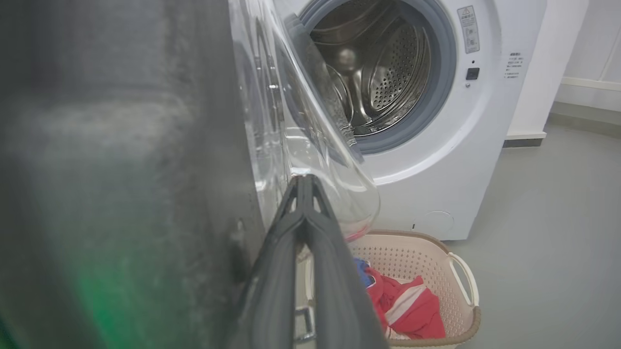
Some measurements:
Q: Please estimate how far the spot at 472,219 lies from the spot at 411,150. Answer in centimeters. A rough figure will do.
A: 28 cm
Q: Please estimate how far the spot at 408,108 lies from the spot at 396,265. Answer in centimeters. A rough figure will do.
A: 38 cm
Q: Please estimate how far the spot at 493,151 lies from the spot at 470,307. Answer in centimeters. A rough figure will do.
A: 33 cm
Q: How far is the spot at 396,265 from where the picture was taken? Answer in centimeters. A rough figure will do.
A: 59 cm
